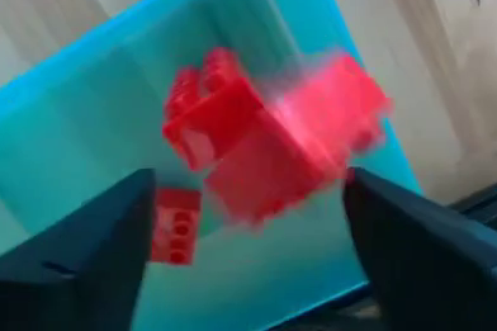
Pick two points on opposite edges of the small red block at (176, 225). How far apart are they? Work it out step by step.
Real size: about 3.9 cm
Endpoints: (173, 265), (179, 189)
Size in pixels = sqrt((179 - 173)^2 + (265 - 189)^2) = 76 px
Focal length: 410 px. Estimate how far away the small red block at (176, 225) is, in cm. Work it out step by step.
Distance = focal length * real size / size in pixels = 410 * 3.9 / 76 = 21.0 cm
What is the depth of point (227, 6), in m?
0.18
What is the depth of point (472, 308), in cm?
6.1
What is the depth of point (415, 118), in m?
0.20
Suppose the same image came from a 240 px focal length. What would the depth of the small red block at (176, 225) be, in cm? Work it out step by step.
Distance = focal length * real size / size in pixels = 240 * 3.9 / 76 = 12.3 cm
